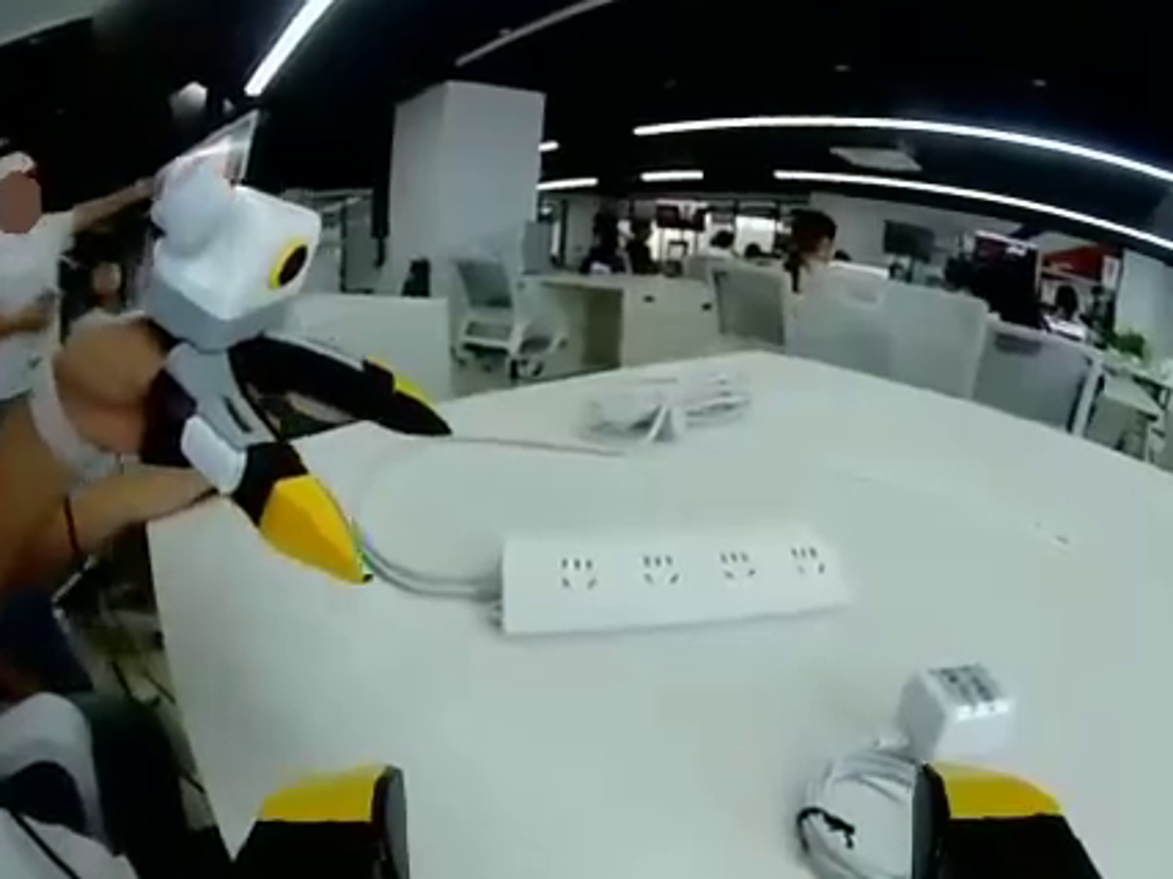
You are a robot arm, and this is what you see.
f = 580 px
Towing the power strip and the charger away from the lens together, is the power strip the trailing one? No.
If a push sent the power strip sliding away from the charger, which direction would it head from the camera's viewpoint, left or right? Left.
If the charger were put where the power strip is and the power strip where the charger is, would the power strip be moving toward the camera? Yes.
For the charger to be deleted by the crop, which half of the frame should be trimmed off, left or right? Right.
